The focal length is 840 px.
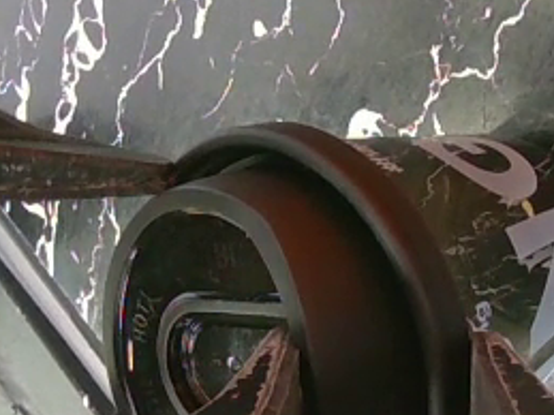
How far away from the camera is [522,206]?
6.90 inches

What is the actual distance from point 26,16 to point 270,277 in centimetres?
30.1

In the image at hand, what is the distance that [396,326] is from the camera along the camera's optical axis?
5.46 inches

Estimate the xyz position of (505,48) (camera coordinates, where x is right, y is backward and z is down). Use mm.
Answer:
(62, -222, -43)

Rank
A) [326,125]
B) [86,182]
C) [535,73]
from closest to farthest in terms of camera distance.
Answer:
[86,182] → [535,73] → [326,125]

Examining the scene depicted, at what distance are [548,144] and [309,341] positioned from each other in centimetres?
11.5

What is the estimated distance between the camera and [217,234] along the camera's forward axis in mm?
159

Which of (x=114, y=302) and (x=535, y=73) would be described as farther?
(x=535, y=73)

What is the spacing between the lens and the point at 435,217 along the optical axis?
0.157m

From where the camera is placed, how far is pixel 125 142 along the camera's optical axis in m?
0.370

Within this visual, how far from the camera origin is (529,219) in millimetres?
175

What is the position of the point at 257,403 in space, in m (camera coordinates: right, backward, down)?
(-0.002, -0.106, 0.025)

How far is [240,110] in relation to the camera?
0.309 metres

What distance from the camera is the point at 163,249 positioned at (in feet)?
0.549

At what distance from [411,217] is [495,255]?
31mm

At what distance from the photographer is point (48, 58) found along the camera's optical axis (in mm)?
405

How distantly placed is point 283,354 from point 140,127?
24.3 cm

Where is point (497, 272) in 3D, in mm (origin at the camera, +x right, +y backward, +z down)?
(44, -163, 13)

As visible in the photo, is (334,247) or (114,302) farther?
(114,302)

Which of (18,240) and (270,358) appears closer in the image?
(270,358)

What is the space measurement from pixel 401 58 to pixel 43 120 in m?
0.224

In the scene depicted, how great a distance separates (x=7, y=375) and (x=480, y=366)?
437 mm

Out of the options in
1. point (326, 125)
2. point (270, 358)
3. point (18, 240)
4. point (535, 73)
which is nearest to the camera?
point (270, 358)
